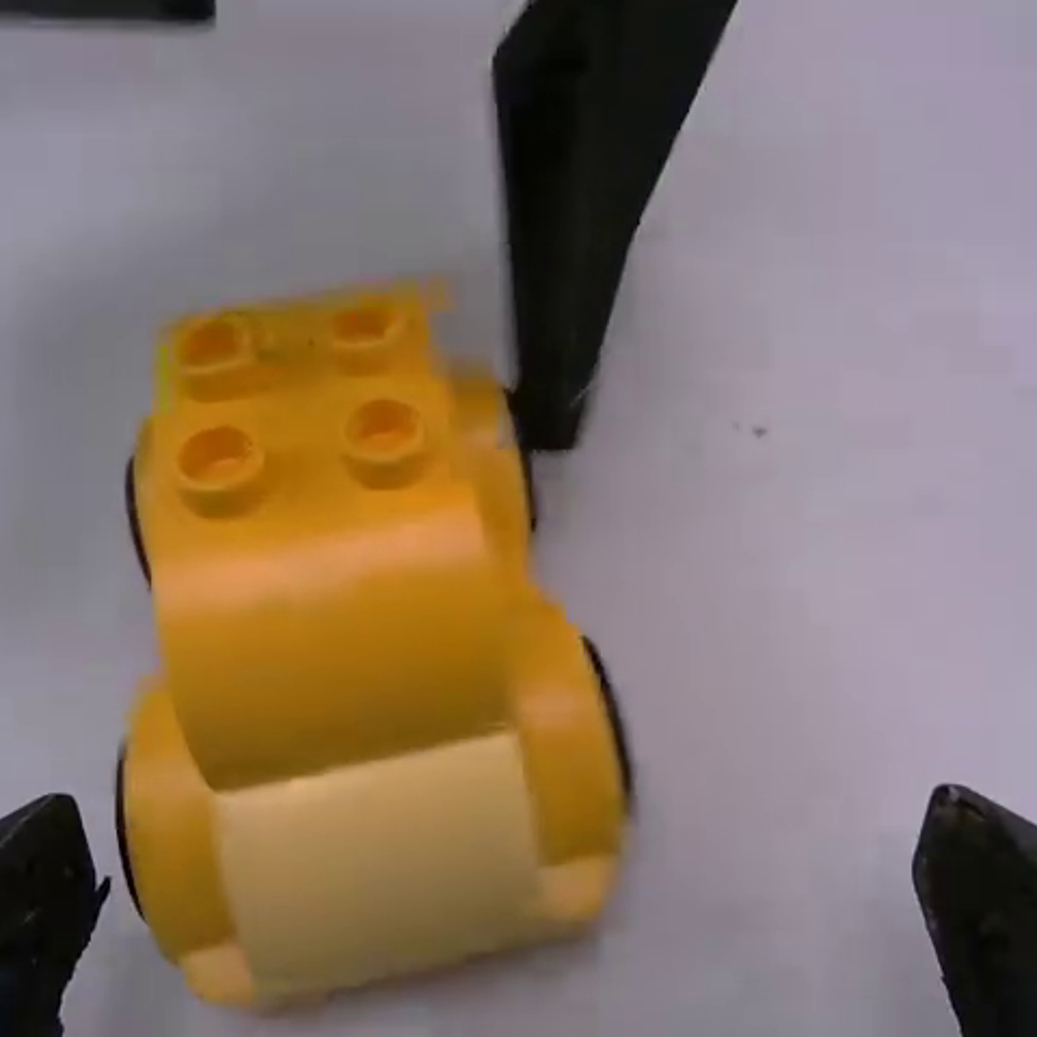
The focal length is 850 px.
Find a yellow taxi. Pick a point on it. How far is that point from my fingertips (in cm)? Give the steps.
Where the fingertips would meet: at (505, 839), depth ≈ 9.5 cm
Yellow taxi: at (348, 670), depth ≈ 8.2 cm
Forward = object depth − fingertip depth = 8.2 − 9.5 = -1.3 cm
Right of the fingertips ≈ -1.5 cm
Down from the fingertips ≈ -2.1 cm
Distance = √(forward² + right² + down²) = √((-1.3)² + (-1.5)² + (-2.1)²) = 2.9 cm
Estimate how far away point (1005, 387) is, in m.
0.17
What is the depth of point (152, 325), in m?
0.19
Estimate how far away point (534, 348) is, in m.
0.13
